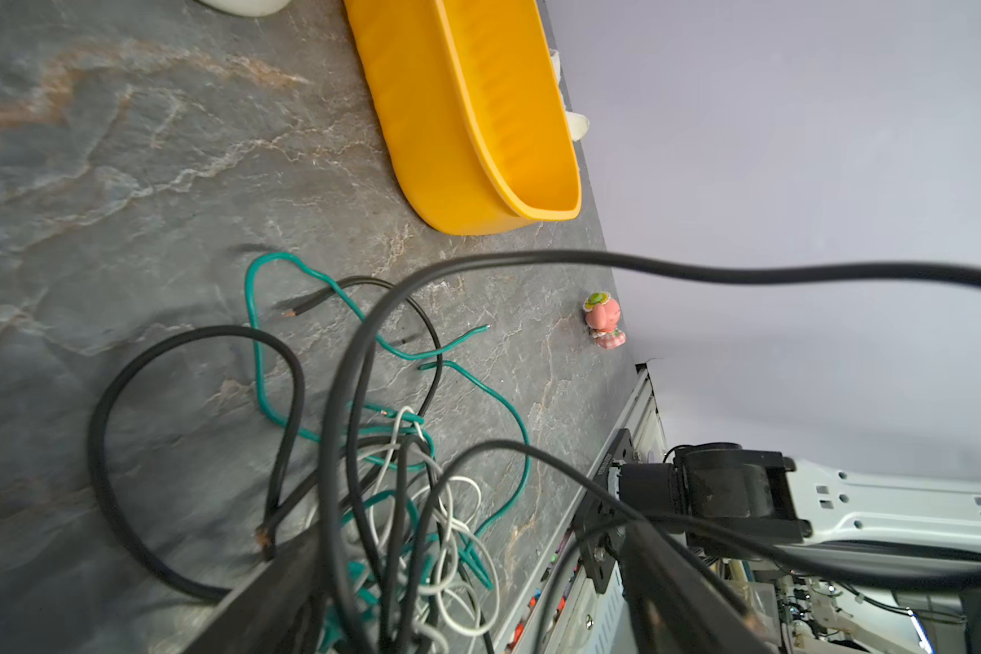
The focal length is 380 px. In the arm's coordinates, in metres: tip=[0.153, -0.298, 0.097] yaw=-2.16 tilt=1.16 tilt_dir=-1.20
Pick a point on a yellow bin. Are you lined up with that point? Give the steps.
Yellow bin: at (460, 76)
Spot straight below the gripper: (283, 537)
Error right in the picture: about 0.010 m
Error up in the picture: about 0.179 m
Picture right, in the arm's axes = (cos(yaw), sin(yaw)) = (cos(-2.16), sin(-2.16)) = (-0.556, -0.831)
Picture up, in the arm's axes = (-sin(yaw), cos(yaw)) = (0.831, -0.556)
Move = error right * picture right + error up * picture up = 0.010 * (-0.556, -0.831) + 0.179 * (0.831, -0.556) = (0.143, -0.108) m
Goal = tip + move = (0.153, -0.298) + (0.143, -0.108) = (0.296, -0.406) m
Length of the move = sqrt(0.143^2 + (-0.108)^2) = 0.179 m
Lined up (within 0.02 m)? 0.179 >= 0.02, so no
